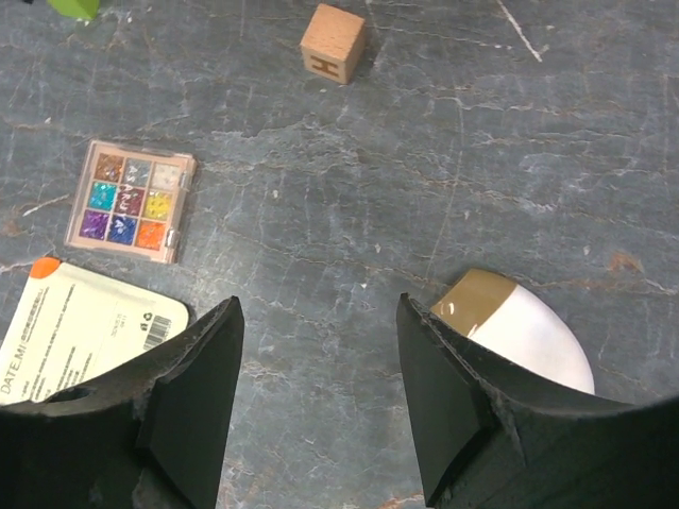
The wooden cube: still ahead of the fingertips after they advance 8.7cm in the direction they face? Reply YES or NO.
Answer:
YES
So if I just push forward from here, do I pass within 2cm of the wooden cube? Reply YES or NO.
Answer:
YES
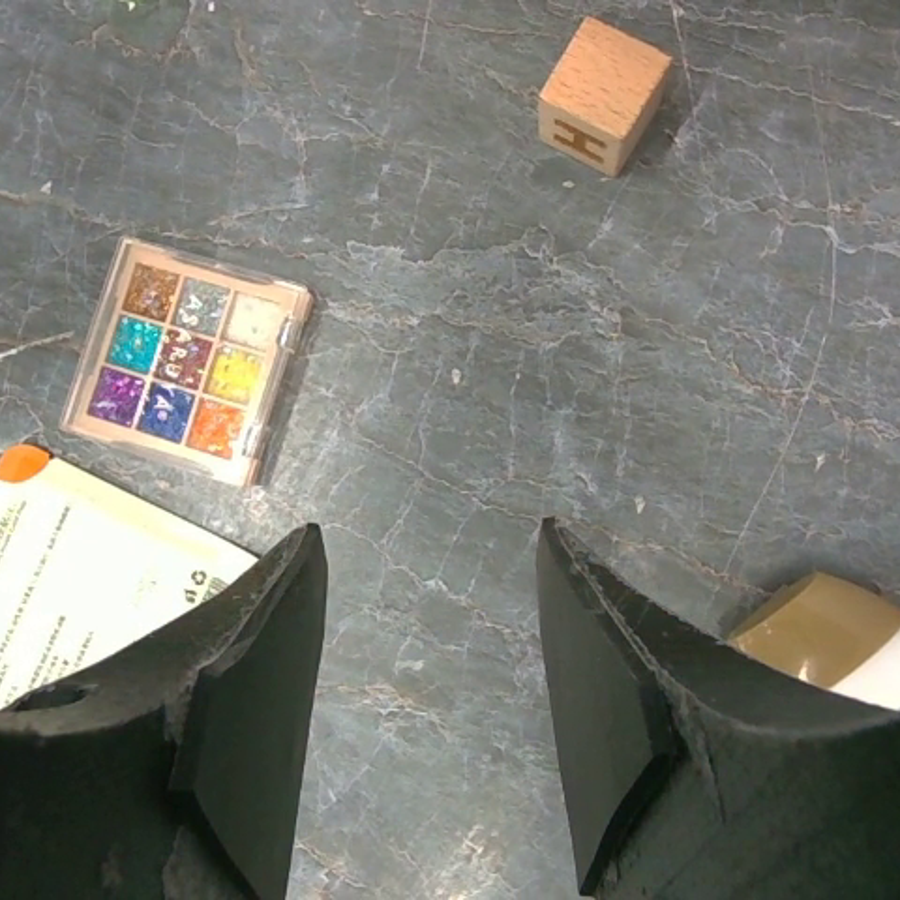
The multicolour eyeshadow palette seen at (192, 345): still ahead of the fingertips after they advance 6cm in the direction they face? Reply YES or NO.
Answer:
YES
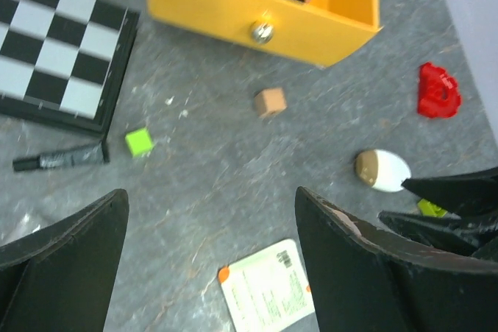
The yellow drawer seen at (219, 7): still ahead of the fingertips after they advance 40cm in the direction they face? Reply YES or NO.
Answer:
NO
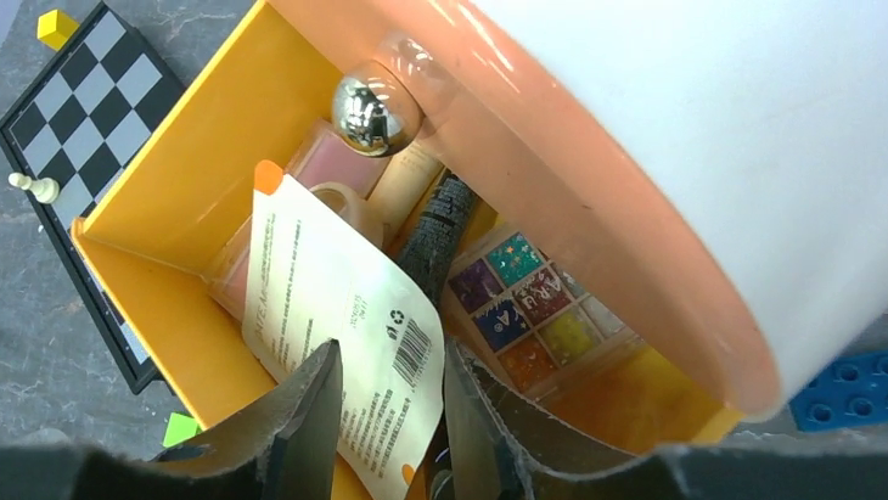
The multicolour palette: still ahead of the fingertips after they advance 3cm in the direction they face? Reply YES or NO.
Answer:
YES
